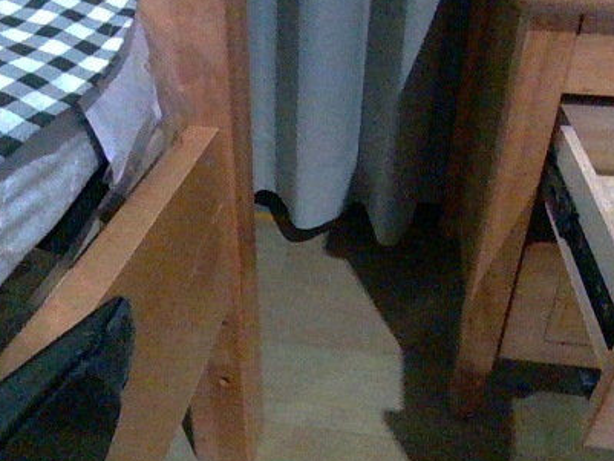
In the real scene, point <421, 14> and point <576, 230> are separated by 42.3 cm, point to point.
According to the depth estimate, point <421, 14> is 72.9 cm from the camera.
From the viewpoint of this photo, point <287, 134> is 89.7 cm away.
